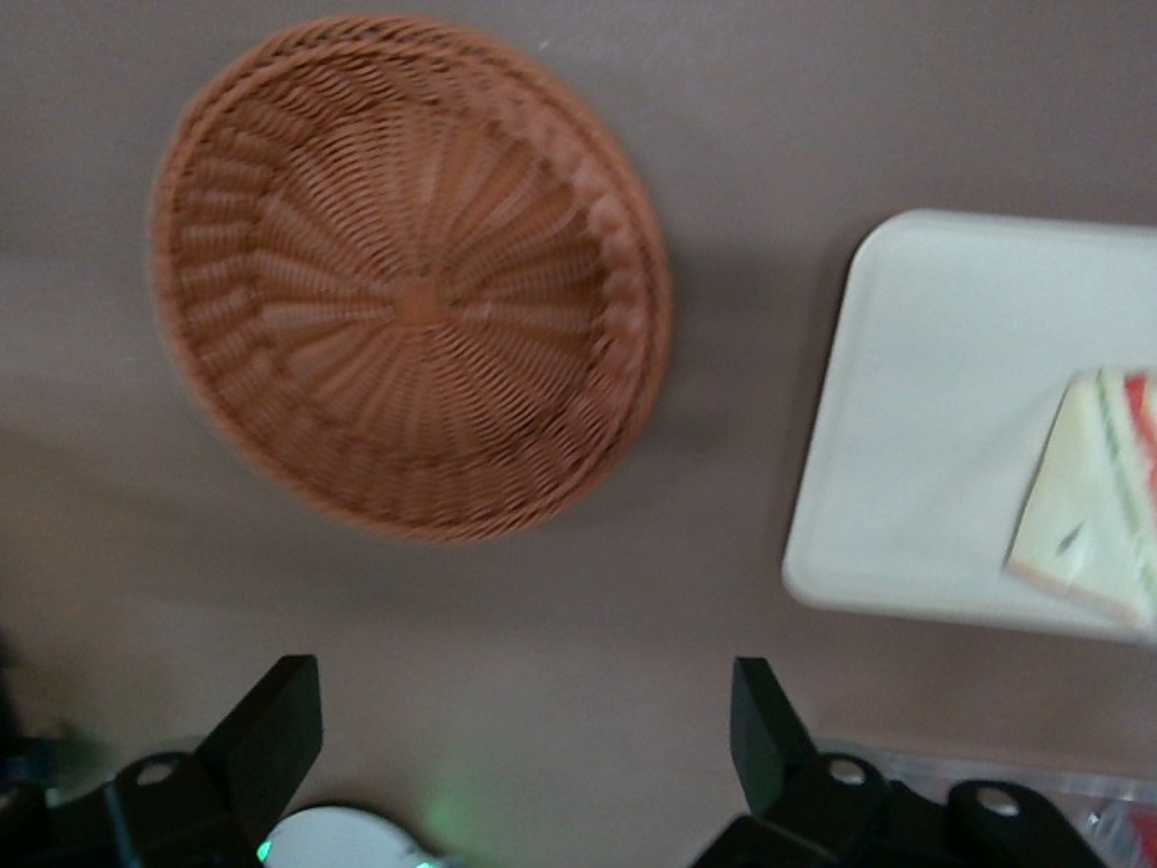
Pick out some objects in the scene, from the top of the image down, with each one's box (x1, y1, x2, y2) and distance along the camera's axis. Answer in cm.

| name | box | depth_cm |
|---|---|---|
| brown wicker basket | [154, 18, 671, 541] | 42.4 |
| white rectangular tray | [785, 212, 1157, 637] | 42.1 |
| clear plastic container | [821, 741, 1157, 868] | 57.0 |

